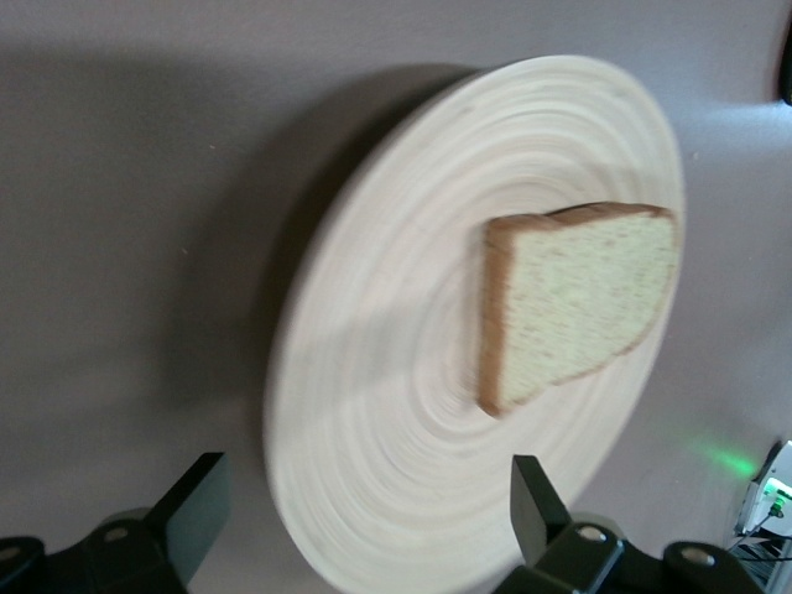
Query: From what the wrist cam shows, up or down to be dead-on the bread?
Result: Up.
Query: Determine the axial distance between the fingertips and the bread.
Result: 0.118 meters.
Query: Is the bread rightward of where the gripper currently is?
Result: Yes.
